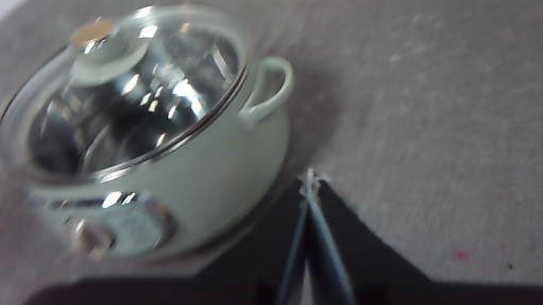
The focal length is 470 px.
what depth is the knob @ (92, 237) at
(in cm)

38.2

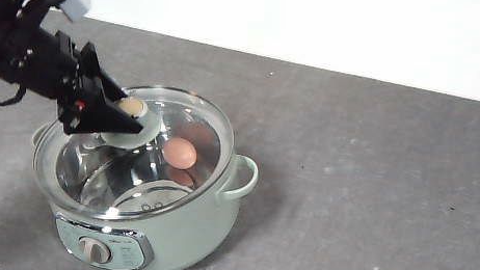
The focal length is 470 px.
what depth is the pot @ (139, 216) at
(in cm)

50.3

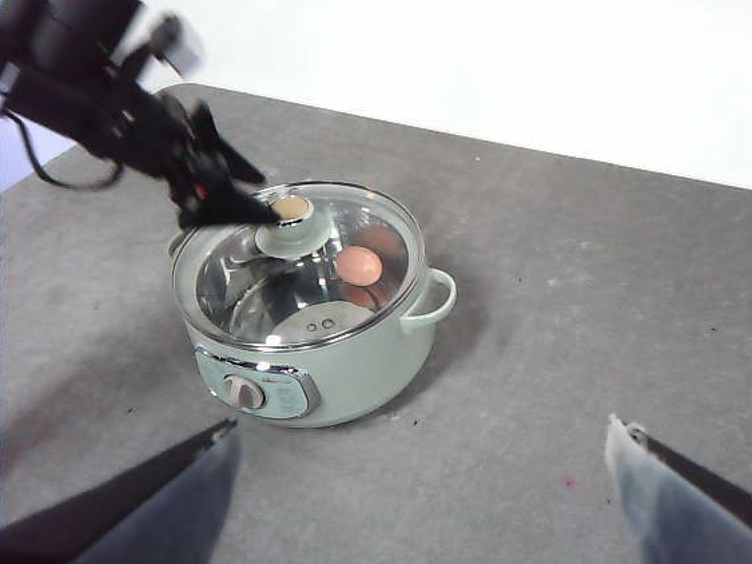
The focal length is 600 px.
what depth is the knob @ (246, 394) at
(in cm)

53.7

